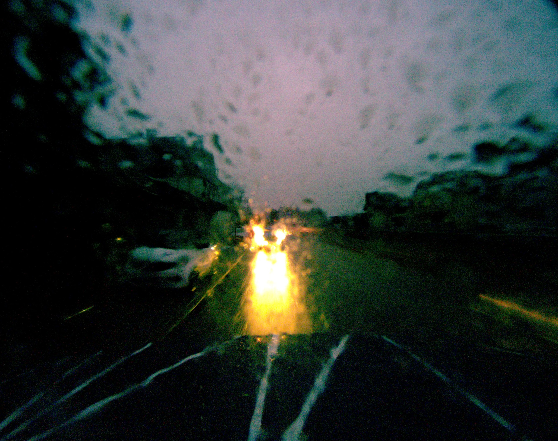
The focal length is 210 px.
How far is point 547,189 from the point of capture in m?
19.5

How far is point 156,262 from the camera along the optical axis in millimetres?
4663

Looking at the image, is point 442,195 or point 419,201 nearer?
point 442,195

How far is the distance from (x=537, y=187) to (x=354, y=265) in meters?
24.8

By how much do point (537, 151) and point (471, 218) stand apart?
38.8ft

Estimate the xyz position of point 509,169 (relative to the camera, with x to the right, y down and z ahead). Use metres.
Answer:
(24.46, -5.36, 23.09)

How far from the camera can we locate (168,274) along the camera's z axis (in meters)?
4.57

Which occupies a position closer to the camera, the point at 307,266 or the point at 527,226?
the point at 307,266

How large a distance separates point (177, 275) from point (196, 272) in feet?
1.87

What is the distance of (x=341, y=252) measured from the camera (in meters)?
13.0

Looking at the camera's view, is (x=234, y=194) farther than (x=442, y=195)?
No

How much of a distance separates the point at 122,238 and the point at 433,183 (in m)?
42.2

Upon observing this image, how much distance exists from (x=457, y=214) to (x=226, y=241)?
3207 cm

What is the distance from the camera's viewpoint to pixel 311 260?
34.3 ft

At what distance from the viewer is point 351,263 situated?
30.8 feet

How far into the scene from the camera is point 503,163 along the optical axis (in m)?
23.7

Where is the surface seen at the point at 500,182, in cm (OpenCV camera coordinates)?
(2435, -417, 2381)

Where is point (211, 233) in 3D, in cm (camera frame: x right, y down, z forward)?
(-669, 132, 2066)

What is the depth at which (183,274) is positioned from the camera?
15.4 feet

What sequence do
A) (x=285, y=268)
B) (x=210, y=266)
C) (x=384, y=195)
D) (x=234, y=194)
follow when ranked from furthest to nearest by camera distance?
(x=384, y=195) → (x=234, y=194) → (x=285, y=268) → (x=210, y=266)

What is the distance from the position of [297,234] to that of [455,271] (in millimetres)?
28264

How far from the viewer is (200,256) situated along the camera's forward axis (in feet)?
18.2

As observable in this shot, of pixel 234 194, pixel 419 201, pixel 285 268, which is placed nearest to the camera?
pixel 285 268
